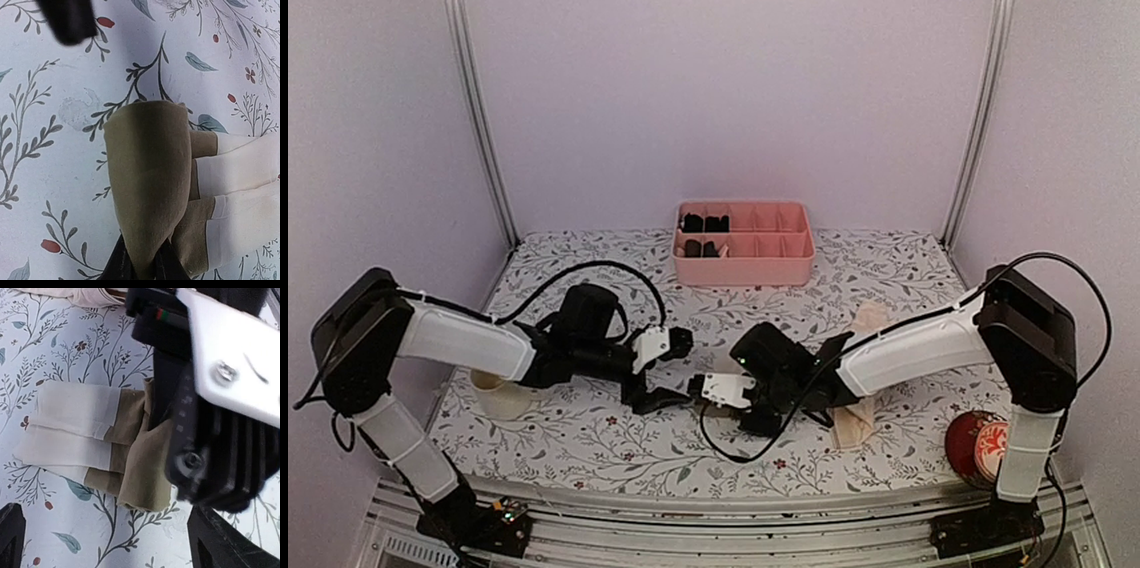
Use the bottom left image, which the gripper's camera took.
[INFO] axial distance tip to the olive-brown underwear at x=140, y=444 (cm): 6.6
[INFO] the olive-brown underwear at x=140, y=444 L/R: right
